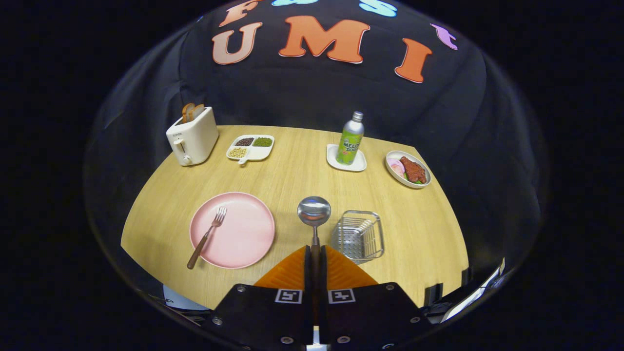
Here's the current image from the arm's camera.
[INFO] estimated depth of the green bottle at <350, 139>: 0.425 metres
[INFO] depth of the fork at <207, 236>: 0.263 metres
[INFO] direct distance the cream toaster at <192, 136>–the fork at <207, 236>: 0.332 metres
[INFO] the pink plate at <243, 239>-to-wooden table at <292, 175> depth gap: 0.162 metres
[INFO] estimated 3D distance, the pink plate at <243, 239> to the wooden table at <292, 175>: 0.242 metres
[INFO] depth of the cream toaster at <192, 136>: 0.352 metres
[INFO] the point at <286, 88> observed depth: 0.573 metres
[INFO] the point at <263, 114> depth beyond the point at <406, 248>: 0.373 metres
